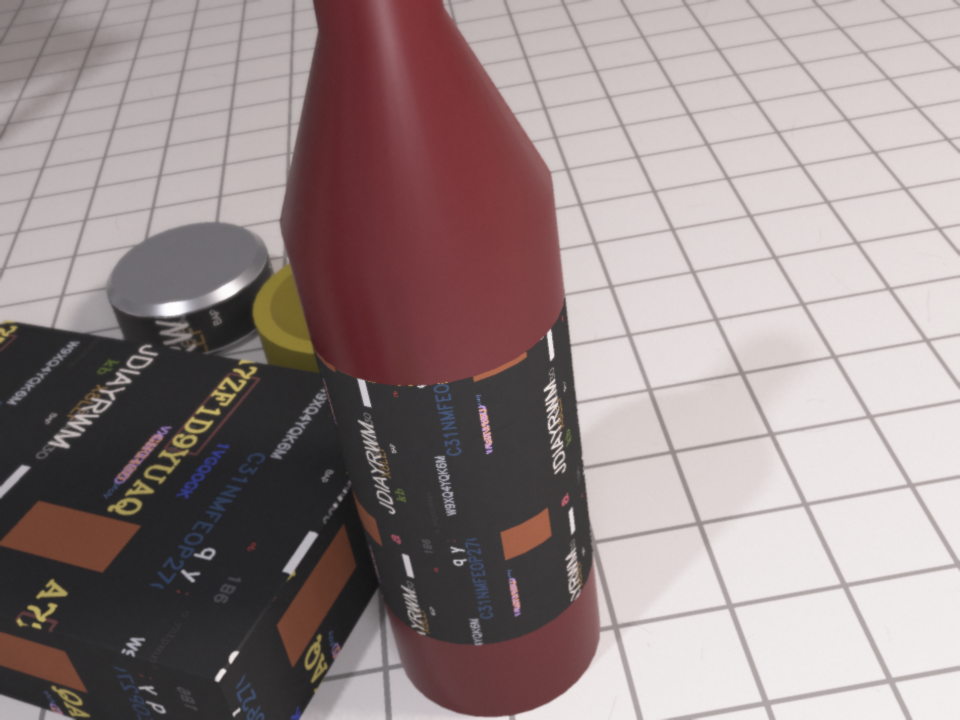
**What's the depth to the can seen at (190, 287)? [cm] Return JSON.**
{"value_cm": 58.5}

**What's the range from the camera to point (238, 640)? [cm] Return JSON.**
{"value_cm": 37.3}

**Could you figure out which of point (684, 15) and point (820, 477) is farther away? Return JSON.**
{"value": "point (684, 15)"}

**what depth is point (333, 468) at
[cm] Return JSON.**
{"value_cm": 43.1}

